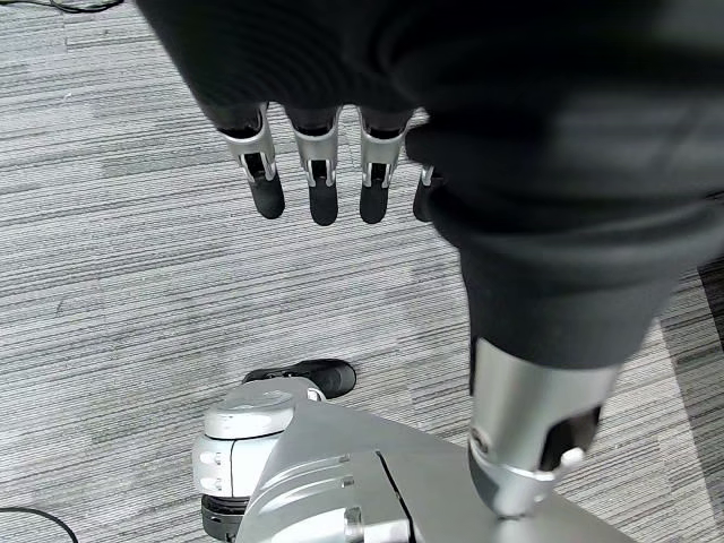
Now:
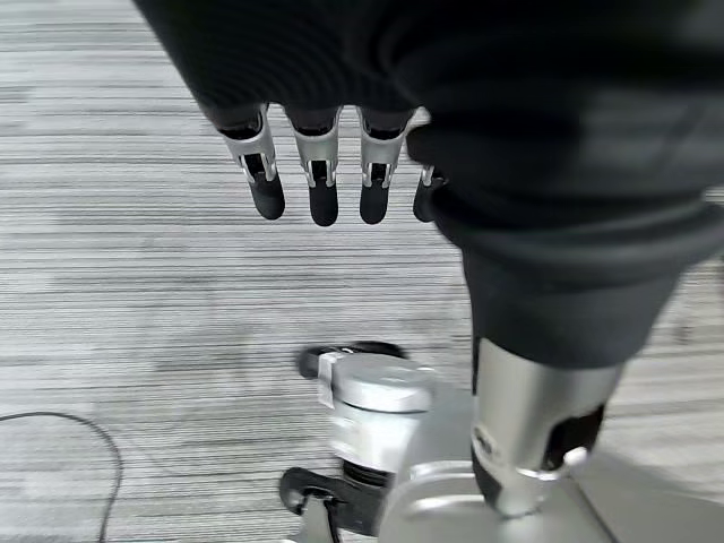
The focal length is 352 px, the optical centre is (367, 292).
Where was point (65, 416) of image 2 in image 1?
[7, 512]
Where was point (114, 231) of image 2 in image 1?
[18, 302]
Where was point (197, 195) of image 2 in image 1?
[104, 246]
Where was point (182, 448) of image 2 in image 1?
[143, 517]
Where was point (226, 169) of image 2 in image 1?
[132, 212]
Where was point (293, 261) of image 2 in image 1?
[225, 298]
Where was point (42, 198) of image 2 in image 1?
out of view
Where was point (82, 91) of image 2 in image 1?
out of view
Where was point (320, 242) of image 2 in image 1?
[250, 272]
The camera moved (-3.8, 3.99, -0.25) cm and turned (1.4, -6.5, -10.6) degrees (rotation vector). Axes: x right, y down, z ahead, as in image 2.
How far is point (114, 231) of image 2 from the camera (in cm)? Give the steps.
Same point in image 1: (18, 302)
Lens distortion: small
Without the rotation = (18, 302) rotated by (-1.4, 6.5, 10.6) degrees = (92, 254)
Parallax in y = 254 - 231 = 23 px
Pixels from centre = 254 - 292 = -38 px
Depth = (focal length * move down - pixels from centre * move ahead) / parallax = (352 * 3.99 - (-38) * (-0.25)) / 23 = (1404.48 - 9.5) / 23 = 1394.98 / 23 = 60.7 cm
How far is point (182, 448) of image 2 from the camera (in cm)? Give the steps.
Same point in image 1: (143, 517)
Lens distortion: small
Without the rotation = (143, 517) rotated by (-1.4, 6.5, 10.6) degrees = (158, 474)
Parallax in y = 474 - 448 = 26 px
Pixels from centre = 474 - 292 = 182 px
Depth = (focal length * move down - pixels from centre * move ahead) / parallax = (352 * 3.99 - 182 * (-0.25)) / 26 = (1404.48 - (-45.5)) / 26 = 1449.98 / 26 = 55.8 cm
